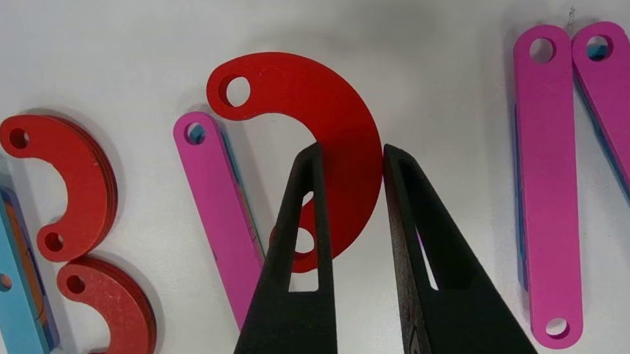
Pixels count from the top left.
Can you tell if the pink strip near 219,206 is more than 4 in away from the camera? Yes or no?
yes

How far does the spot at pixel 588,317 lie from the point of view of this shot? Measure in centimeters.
18.0 cm

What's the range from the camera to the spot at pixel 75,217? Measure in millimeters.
198 mm

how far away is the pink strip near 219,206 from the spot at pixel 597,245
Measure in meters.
0.164 m

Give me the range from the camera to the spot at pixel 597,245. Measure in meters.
0.175 m

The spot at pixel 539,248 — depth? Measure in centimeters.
16.7 cm

